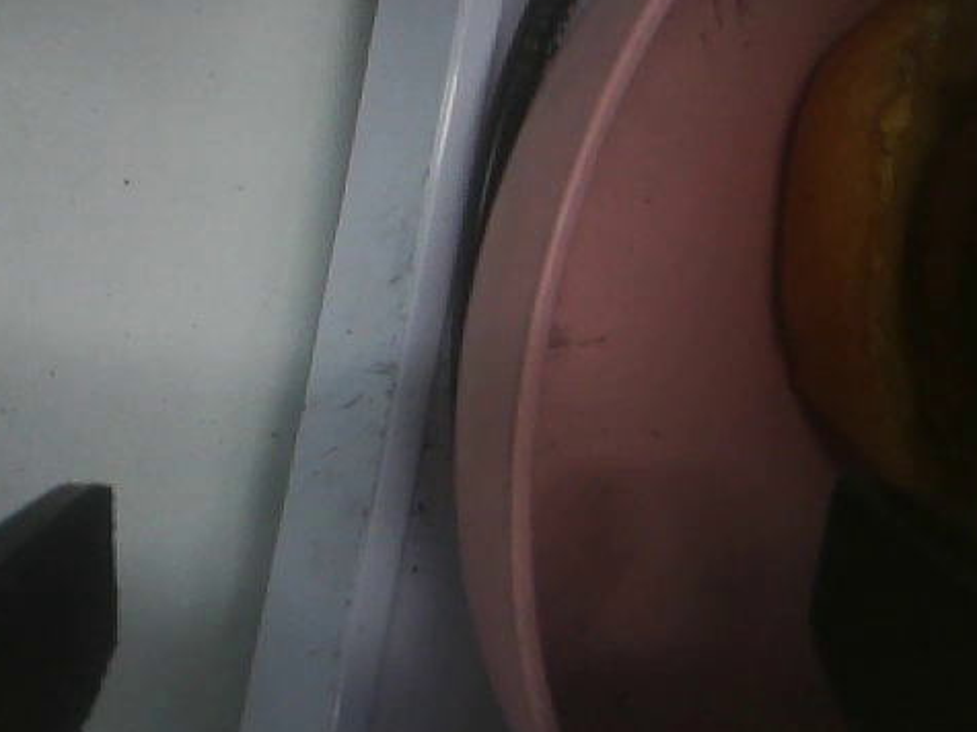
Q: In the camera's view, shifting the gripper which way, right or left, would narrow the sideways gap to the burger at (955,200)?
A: right
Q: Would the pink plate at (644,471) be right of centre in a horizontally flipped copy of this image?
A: no
